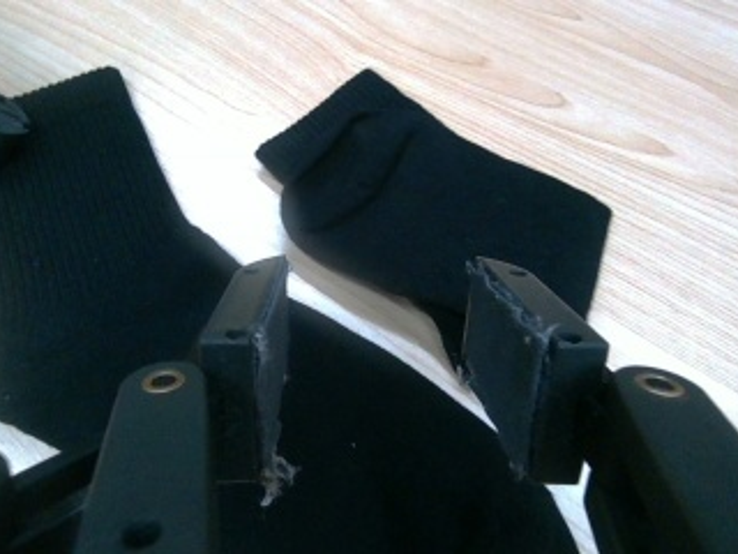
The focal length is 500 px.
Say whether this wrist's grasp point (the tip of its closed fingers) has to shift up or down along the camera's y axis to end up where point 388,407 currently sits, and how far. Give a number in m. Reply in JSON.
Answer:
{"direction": "down", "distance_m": 0.036}

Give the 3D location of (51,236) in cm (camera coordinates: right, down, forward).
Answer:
(-11.8, -1.5, 17.6)

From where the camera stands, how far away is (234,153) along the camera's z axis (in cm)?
20.7

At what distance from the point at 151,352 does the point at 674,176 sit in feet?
0.74

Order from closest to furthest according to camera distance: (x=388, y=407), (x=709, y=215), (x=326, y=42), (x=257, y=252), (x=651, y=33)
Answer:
(x=388, y=407)
(x=257, y=252)
(x=709, y=215)
(x=326, y=42)
(x=651, y=33)

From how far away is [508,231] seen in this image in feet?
0.64

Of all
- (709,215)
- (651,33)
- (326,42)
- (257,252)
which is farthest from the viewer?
(651,33)

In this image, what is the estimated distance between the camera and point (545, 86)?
0.806 ft

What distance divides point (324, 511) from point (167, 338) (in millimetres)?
76

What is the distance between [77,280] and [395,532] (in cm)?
13.5

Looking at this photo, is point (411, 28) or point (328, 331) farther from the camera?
point (411, 28)

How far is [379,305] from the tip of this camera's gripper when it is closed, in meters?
0.07

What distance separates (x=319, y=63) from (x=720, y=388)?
0.688 ft

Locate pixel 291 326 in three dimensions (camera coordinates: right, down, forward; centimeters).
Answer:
(-2.7, 1.7, 17.3)

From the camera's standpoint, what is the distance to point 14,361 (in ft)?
0.51

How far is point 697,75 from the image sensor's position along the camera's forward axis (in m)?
0.26

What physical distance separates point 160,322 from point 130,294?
0.052 ft

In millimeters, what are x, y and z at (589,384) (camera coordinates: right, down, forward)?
(31, 15, 74)

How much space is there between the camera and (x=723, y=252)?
212 mm

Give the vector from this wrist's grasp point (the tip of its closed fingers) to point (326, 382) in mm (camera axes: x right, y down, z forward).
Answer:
(-14, 28, 53)

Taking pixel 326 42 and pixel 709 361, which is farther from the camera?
pixel 326 42

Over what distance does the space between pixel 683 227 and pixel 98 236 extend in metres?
0.23

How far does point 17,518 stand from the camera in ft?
0.17

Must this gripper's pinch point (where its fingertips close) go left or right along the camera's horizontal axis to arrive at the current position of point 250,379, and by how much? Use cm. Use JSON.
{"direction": "left", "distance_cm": 1.7}

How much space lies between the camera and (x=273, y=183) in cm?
20.3

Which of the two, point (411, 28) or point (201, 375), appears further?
point (411, 28)

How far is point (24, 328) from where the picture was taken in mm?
160
